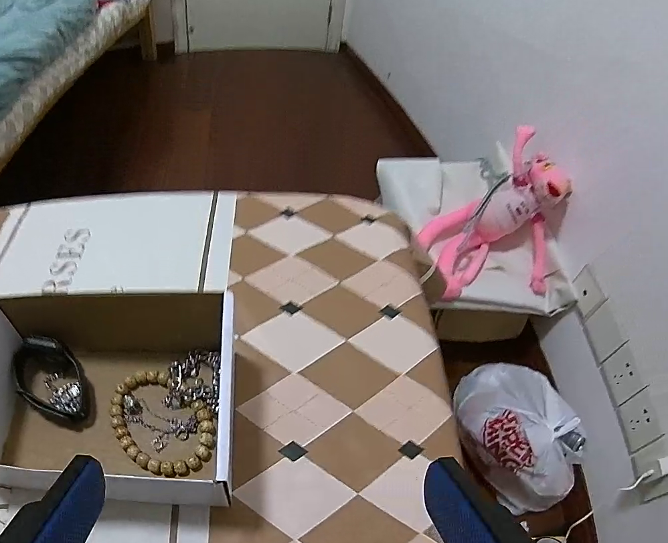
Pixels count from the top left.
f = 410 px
(1) Is it the case that the spot at column 72, row 450 lies farther from the camera than the spot at column 469, row 112?
Solution: No
(2) Check whether the spot at column 411, row 335 lies at a greater depth than the spot at column 551, row 252.
Solution: No
(3) Is the spot at column 177, row 143 nearer to the camera than the spot at column 298, row 4, or the other way round? Answer in a sentence.
Solution: The spot at column 177, row 143 is nearer the lens.
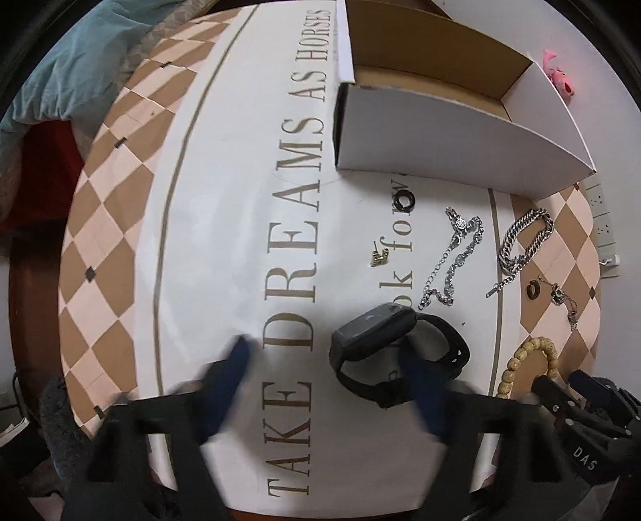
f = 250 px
(4) Is the spot at column 408, row 77 nearer to the camera than the spot at column 367, row 404, or the other way round? Answer in a sentence.
Solution: The spot at column 367, row 404 is nearer the lens.
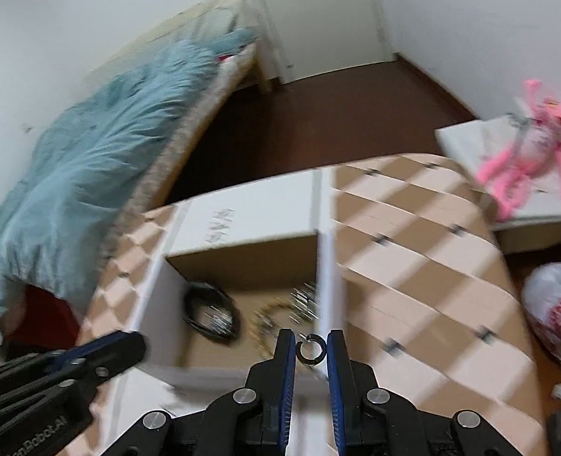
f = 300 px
(5) Is the spot at column 101, row 365 nearer to the camera than the spot at column 326, row 46, or the other way round? Answer in a sentence.
Solution: The spot at column 101, row 365 is nearer the lens.
